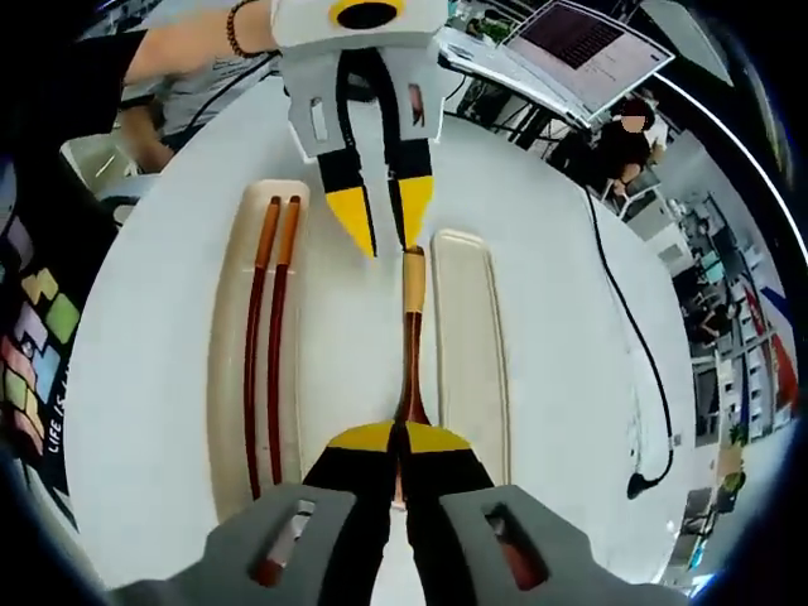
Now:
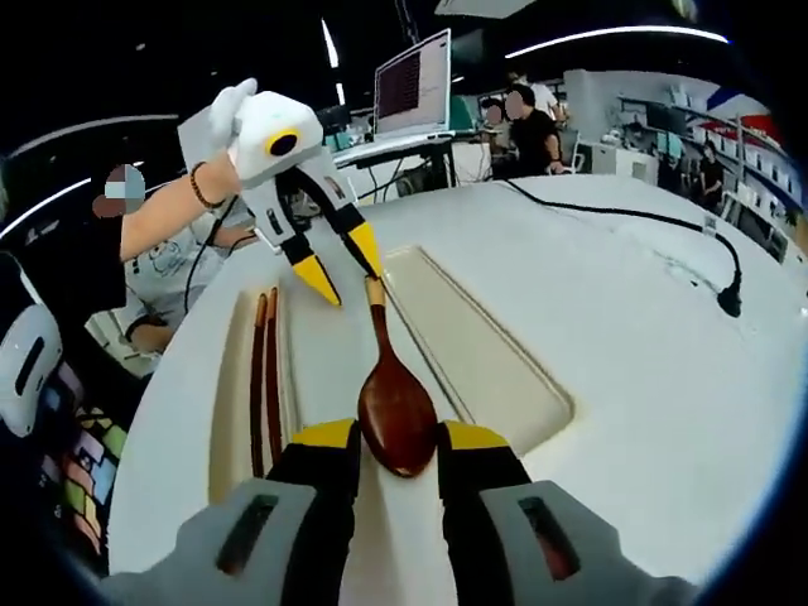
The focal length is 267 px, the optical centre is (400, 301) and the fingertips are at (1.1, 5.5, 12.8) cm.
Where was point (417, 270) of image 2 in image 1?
[470, 275]
